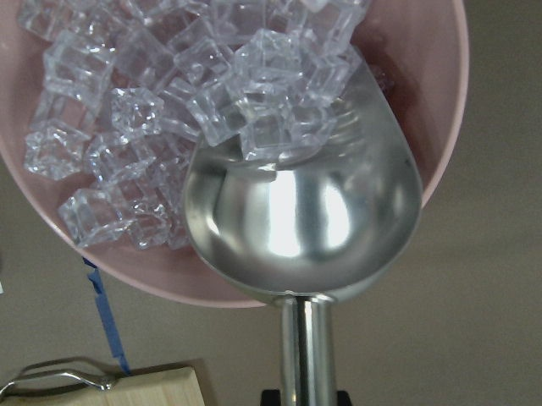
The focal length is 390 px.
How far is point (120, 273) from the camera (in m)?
0.191
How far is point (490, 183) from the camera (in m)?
0.247
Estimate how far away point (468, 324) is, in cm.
26.3
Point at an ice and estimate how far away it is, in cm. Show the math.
Location: (89, 216)
Edges: (72, 197), (115, 239)
Apparent size = √((115 - 72)² + (239 - 197)²) = 60 px
Physical size ≈ 3.1 cm
Distance from the camera = focal length × physical size / apparent size = 390 × 3.1 / 60 = 20.1 cm
